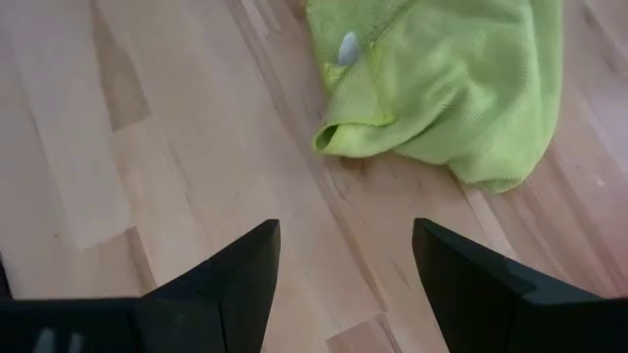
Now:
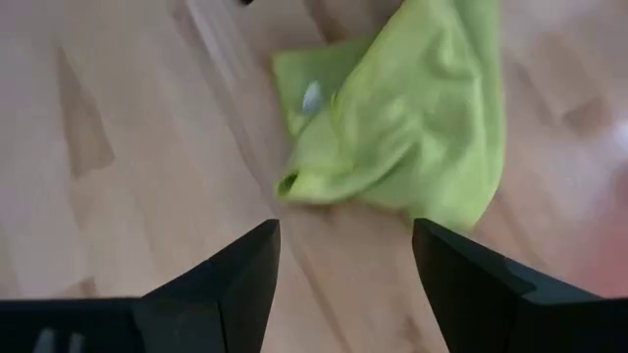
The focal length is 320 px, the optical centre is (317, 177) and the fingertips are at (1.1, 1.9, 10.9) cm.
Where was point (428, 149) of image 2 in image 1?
[475, 98]
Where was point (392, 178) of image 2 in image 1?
[435, 130]
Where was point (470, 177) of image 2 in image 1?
[522, 128]
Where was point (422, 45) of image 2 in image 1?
out of view
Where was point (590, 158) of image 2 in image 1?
out of view
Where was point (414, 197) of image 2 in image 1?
[459, 150]
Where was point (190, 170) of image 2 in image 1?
[225, 124]
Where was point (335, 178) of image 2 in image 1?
[373, 132]
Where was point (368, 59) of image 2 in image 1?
[407, 4]
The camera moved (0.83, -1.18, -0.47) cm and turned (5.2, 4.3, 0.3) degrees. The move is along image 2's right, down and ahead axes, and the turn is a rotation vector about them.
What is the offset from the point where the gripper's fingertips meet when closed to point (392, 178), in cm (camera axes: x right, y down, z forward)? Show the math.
In image 1: (435, 130)
Lens distortion: small, but the parallax is too slight for a reliable depth
Depth ≈ 19.6 cm
Right of the camera = (x − centre x) × depth ÷ focal length = (392 − 317) × 19.6 ÷ 320 = 4.6 cm
Down from the camera = (y − centre y) × depth ÷ focal length = (178 − 177) × 19.6 ÷ 320 = 0.1 cm
Offset = (right, down, depth) − fingertips = (4.6, 0.1, 19.6) − (1.1, 1.9, 10.9) = (3.5, -1.8, 8.7) cm
Between the fingers? no
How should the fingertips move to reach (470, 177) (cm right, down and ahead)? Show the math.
In image 1: (522, 128)
Lens distortion: small
With the camera's turn undone = (522, 128) rotated by (-5.2, -4.3, -0.3) degrees = (488, 158)
Disparity in y = 158 − 177 = -19 px
Pixels from centre = 158 − 177 = -19 px
Depth = (focal length × move down − pixels from centre × move ahead) ÷ disparity = (320 × (-1.18) − (-19) × (-0.47)) ÷ (-19) = (-377.6 − 8.93) ÷ (-19) = -386.53 ÷ (-19) = 20.3 cm
Right of the camera = (x − centre x) × depth ÷ focal length = (470 − 317) × 20.3 ÷ 320 = 9.7 cm
Down from the camera = (y − centre y) × depth ÷ focal length = (177 − 177) × 20.3 ÷ 320 = 0.0 cm
Offset = (right, down, depth) − fingertips = (9.7, 0.0, 20.3) − (1.1, 1.9, 10.9) = (8.6, -1.9, 9.4) cm
Between the fingers? no
